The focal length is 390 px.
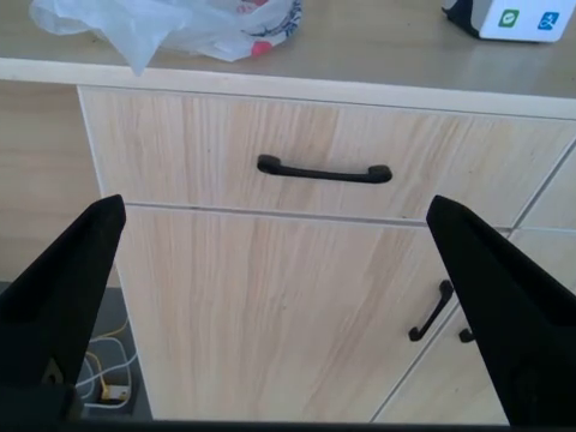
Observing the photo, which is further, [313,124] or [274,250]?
[274,250]

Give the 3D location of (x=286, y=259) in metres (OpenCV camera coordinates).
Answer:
(-0.003, 0.052, 0.463)

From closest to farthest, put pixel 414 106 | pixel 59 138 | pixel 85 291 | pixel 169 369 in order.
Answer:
1. pixel 85 291
2. pixel 414 106
3. pixel 169 369
4. pixel 59 138

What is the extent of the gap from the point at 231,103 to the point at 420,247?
0.26 metres

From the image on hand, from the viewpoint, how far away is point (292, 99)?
0.34 m

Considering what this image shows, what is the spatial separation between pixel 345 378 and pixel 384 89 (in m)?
0.48

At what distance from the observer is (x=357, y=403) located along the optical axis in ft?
2.34

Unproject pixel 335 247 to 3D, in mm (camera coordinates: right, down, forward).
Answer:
(53, 37, 449)

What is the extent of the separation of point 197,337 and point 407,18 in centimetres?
49.6

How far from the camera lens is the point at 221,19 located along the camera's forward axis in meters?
0.29

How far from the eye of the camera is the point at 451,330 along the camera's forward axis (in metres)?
0.53

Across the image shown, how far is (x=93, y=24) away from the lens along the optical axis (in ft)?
0.91

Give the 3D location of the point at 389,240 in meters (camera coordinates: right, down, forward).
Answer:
(0.110, 0.028, 0.440)

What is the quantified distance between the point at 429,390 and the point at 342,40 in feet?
1.86

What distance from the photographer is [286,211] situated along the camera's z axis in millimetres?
420

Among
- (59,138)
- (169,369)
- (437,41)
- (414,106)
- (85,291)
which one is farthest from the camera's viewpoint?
(59,138)

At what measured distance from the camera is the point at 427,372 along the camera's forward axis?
0.62 metres

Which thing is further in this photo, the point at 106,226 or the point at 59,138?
the point at 59,138

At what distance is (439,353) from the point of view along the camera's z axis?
22.79 inches

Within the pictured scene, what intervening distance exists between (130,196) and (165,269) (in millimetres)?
114

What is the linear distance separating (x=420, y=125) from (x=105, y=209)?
30.8 centimetres

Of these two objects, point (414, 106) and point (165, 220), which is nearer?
point (414, 106)

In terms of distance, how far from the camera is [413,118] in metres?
0.35
